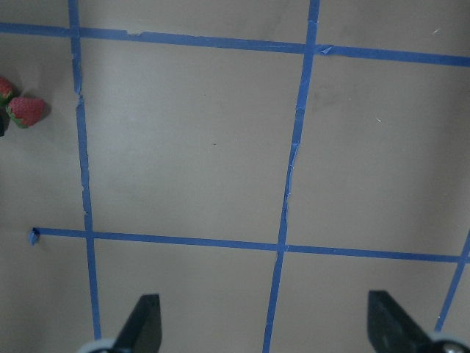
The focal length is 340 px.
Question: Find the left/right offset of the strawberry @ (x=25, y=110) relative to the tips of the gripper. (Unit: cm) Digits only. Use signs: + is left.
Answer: 23.4

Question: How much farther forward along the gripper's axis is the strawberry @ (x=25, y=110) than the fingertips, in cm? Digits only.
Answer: 20.3

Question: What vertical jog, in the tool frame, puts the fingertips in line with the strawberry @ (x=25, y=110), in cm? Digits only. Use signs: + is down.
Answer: -10.7

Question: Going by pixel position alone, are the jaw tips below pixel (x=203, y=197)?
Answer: yes

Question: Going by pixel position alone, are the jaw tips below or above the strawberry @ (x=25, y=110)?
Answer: below

